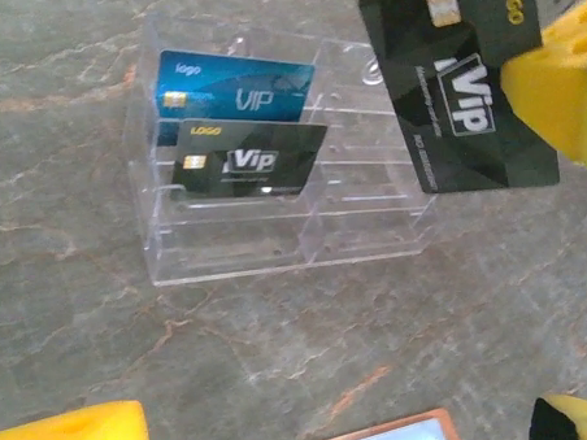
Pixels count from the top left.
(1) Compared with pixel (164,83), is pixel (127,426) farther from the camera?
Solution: no
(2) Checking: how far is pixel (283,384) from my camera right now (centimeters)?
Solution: Its depth is about 28.6 centimeters.
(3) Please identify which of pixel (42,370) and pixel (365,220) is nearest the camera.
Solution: Pretty sure it's pixel (42,370).
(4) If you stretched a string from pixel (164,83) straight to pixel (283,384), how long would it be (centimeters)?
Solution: Somewhere around 17.2 centimeters.
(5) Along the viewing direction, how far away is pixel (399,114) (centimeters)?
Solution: 19.1 centimeters from the camera.
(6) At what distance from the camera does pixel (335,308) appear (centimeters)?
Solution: It's 32.4 centimeters away.
